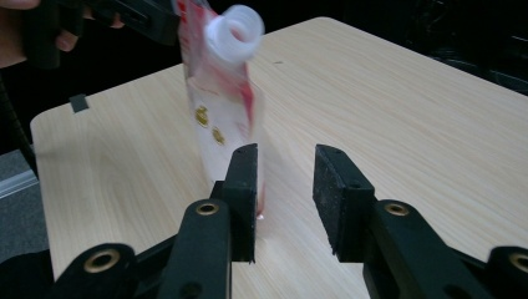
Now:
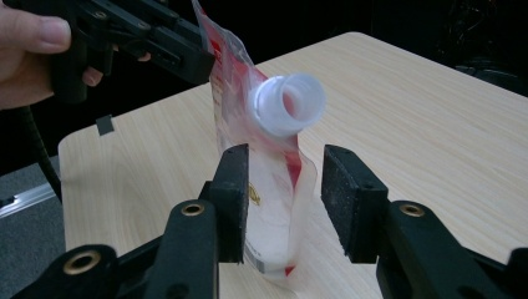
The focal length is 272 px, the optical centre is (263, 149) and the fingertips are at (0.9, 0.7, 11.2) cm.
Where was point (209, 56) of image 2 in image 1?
[175, 17]
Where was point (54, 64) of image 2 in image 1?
[25, 25]
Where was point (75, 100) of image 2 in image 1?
[48, 66]
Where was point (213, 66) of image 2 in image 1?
[179, 27]
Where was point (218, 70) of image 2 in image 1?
[184, 31]
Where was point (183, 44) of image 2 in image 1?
[150, 4]
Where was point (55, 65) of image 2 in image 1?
[27, 27]
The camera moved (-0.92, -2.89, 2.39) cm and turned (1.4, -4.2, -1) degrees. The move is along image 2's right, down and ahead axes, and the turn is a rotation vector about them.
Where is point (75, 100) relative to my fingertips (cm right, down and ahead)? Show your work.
Match in image 1: (48, 66)
Lens distortion: small
Without the rotation = (48, 66) rotated by (-1.4, 4.2, 1) degrees = (81, 74)
Parallax in y = 74 - 100 = -26 px
Pixels from centre = 74 - 149 = -75 px
Depth = (focal length * move down - pixels from centre * move ahead) / parallax = (272 * (-2.89) - (-75) * 2.39) / (-26) = (-786.08 - (-179.25)) / (-26) = -606.83 / (-26) = 23.3 cm
Right of the camera ≈ -16.3 cm
Down from the camera ≈ -4.2 cm
From the fingertips = (right, down, depth) - fingertips = (-16.3, -4.2, 23.3) - (0.9, 0.7, 11.2) = (-17.2, -4.9, 12.1) cm
If I closed now, would that point be between the fingertips? no
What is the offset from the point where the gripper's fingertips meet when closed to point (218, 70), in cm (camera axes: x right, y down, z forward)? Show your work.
Match in image 1: (184, 31)
Lens distortion: small
Without the rotation = (184, 31) rotated by (-1.4, 4.2, 1) degrees = (208, 40)
Parallax in y = 40 - 70 = -30 px
Pixels from centre = 40 - 149 = -109 px
Depth = (focal length * move down - pixels from centre * move ahead) / parallax = (272 * (-2.89) - (-109) * 2.39) / (-30) = (-786.08 - (-260.51)) / (-30) = -525.57 / (-30) = 17.5 cm
Right of the camera = (x - centre x) * depth / focal length = (218 - 263) * 17.5 / 272 = -2.9 cm
Down from the camera = (y - centre y) * depth / focal length = (70 - 149) * 17.5 / 272 = -5.1 cm
From the fingertips = (right, down, depth) - fingertips = (-2.9, -5.1, 17.5) - (0.9, 0.7, 11.2) = (-3.8, -5.8, 6.3) cm
If I closed now, would that point be between the fingertips? no
